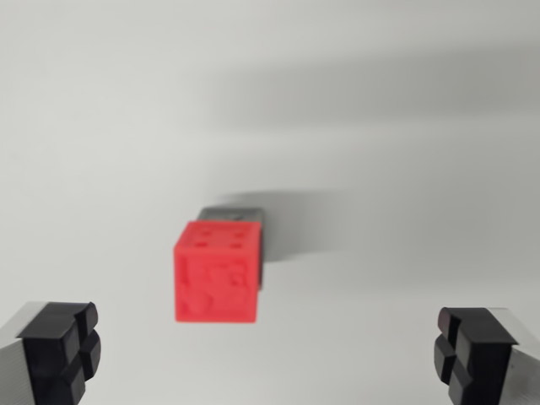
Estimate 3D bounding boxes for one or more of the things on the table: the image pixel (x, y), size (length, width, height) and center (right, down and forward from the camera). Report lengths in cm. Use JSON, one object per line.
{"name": "red cube", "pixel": [217, 263], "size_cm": [5.6, 5.5, 10.6], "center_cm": [-3.4, 4.0, 33.1]}

